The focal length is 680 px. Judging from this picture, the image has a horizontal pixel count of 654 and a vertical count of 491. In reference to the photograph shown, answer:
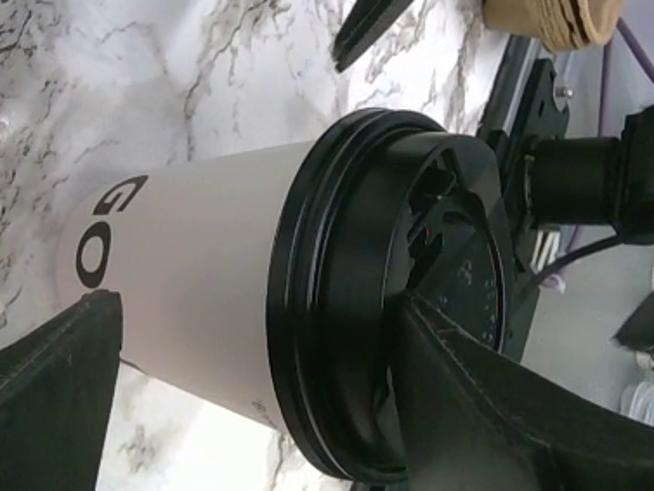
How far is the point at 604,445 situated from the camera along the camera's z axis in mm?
69

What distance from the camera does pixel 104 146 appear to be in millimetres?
221

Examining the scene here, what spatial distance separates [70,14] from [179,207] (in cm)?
8.6

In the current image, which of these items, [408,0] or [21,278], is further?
[21,278]

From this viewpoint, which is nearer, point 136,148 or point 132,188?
point 132,188

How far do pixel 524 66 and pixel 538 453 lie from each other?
0.488 meters

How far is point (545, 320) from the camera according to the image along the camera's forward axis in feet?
1.852

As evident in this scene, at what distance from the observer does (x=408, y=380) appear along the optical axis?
12.4 centimetres

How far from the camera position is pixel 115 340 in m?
0.141

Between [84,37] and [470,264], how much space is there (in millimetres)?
141

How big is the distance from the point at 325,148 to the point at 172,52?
0.121 meters

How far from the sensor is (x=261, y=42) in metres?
0.281

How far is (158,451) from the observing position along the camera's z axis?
247 mm

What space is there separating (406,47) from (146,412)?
0.242 metres

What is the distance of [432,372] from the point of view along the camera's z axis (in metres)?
0.106

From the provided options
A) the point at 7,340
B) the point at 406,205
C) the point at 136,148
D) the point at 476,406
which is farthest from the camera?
the point at 136,148

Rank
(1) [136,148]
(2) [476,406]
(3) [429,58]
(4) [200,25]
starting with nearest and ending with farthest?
(2) [476,406] → (1) [136,148] → (4) [200,25] → (3) [429,58]

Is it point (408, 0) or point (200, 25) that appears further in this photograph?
point (200, 25)

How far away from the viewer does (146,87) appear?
0.234 meters

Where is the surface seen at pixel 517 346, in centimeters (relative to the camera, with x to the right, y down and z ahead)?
(14.1, 7.4, 51.9)

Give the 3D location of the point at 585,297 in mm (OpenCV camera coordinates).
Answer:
(239, 48, 649)

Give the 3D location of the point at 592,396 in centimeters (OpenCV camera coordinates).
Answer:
(25.7, 14.6, 68.4)

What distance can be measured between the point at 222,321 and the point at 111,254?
0.053 m
